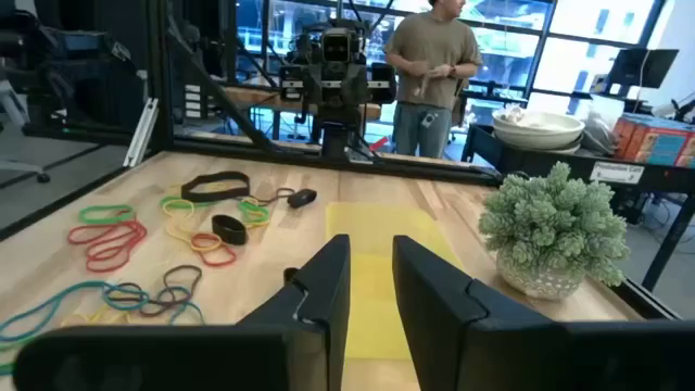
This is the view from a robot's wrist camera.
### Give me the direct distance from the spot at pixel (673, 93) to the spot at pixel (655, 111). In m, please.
0.41 metres

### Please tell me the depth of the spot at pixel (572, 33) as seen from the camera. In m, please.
4.40 metres

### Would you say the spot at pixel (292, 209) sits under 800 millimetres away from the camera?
yes

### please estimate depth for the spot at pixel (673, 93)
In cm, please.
329 centimetres

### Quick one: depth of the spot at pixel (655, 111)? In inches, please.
123 inches

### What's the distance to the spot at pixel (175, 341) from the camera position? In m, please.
0.03 metres

